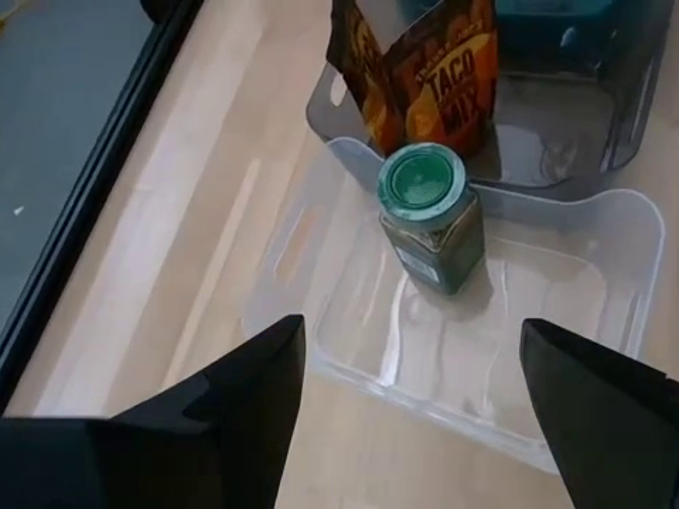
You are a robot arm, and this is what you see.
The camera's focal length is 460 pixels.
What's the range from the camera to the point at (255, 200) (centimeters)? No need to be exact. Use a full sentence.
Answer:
The point at (255, 200) is at a depth of 40 cm.
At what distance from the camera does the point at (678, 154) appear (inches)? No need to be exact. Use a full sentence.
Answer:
The z-distance from the camera to the point at (678, 154) is 12 in.
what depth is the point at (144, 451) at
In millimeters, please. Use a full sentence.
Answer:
The z-distance from the camera to the point at (144, 451) is 44 mm.
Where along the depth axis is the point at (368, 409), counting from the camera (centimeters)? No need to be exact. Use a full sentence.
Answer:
The range from the camera to the point at (368, 409) is 30 cm.
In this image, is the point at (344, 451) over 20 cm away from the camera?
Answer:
yep
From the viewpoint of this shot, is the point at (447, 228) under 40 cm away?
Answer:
yep
